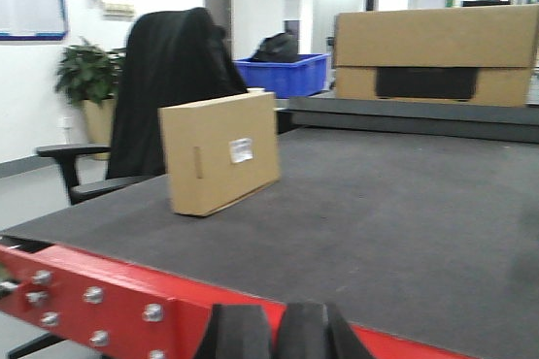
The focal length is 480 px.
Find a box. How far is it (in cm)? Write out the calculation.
Pixel: (220, 141)
Opposite edges: (215, 99), (230, 204)
Span in pixels = sqrt((230 - 215)^2 + (204 - 99)^2) = 106 px
Physical span ≈ 15.3 cm
Depth = focal length * physical span / span in pixels = 480 * 15.3 / 106 = 69.3 cm
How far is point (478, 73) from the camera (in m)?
1.075
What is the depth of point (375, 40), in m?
1.137
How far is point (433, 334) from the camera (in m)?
0.406
